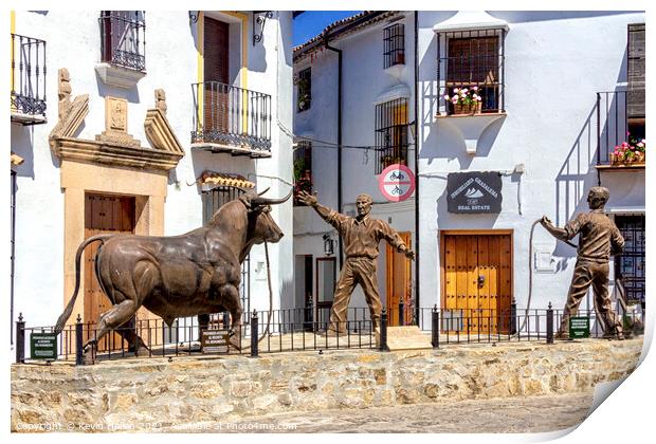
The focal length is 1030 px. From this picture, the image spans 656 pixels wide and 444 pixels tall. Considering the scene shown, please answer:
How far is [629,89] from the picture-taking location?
16.4m

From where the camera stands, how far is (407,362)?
12461 mm

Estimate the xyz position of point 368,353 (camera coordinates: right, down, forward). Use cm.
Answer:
(49, 157, 1224)

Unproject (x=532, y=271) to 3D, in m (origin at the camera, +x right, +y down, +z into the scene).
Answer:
(3.38, 0.81, 16.92)

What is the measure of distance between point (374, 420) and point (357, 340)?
89.3 inches

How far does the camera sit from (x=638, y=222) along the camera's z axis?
1631 centimetres

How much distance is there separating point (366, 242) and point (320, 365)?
2614 mm

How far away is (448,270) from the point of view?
17.5 m

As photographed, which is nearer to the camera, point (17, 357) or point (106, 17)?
point (17, 357)

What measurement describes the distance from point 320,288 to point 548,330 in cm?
696

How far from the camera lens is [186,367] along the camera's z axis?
1099 cm

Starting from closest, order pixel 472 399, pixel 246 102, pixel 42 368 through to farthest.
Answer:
pixel 42 368
pixel 472 399
pixel 246 102

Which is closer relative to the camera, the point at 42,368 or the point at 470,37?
the point at 42,368

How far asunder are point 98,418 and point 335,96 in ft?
34.2

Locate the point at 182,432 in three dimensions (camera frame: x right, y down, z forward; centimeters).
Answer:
(-153, 222, 1081)

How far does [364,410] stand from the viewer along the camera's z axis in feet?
39.5

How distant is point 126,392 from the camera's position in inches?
419

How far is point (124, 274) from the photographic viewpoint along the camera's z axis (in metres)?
11.1

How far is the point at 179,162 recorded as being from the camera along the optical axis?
15.0 metres

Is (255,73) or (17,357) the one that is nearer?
(17,357)

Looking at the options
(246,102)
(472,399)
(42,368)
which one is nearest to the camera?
(42,368)

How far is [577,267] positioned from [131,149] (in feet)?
20.9

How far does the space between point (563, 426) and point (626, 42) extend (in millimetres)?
7332
